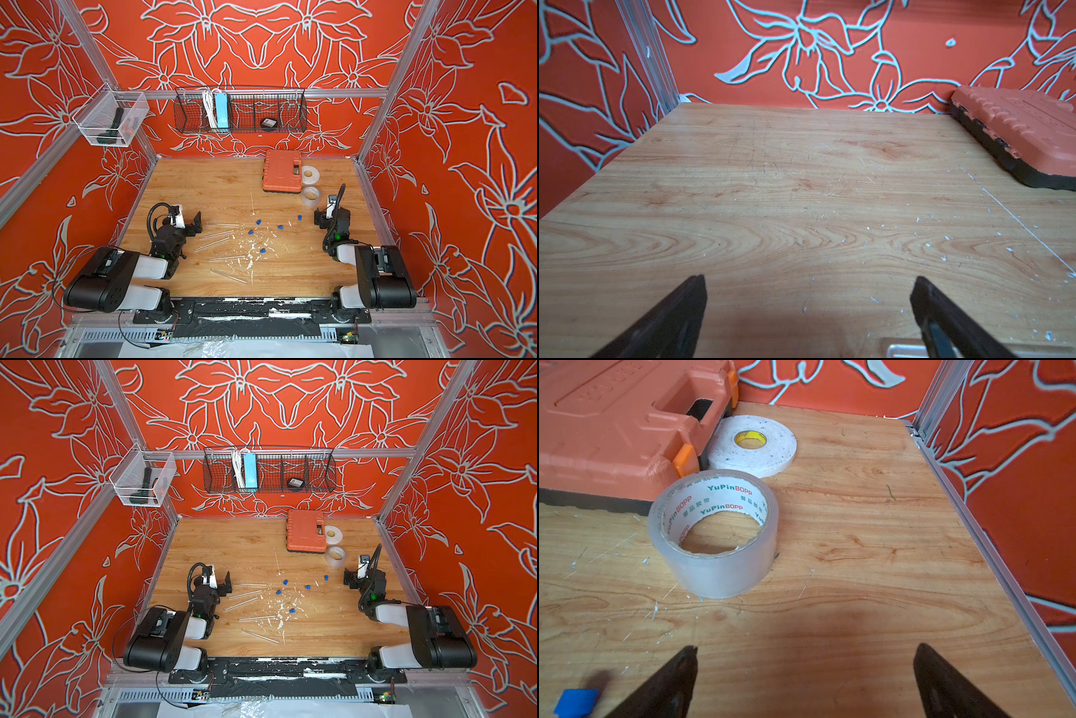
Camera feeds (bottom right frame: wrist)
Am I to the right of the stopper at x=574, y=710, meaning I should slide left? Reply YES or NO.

YES

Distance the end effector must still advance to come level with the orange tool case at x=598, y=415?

Something like 17.0 cm.

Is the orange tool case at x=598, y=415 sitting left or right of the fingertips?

For the orange tool case at x=598, y=415, it's left.

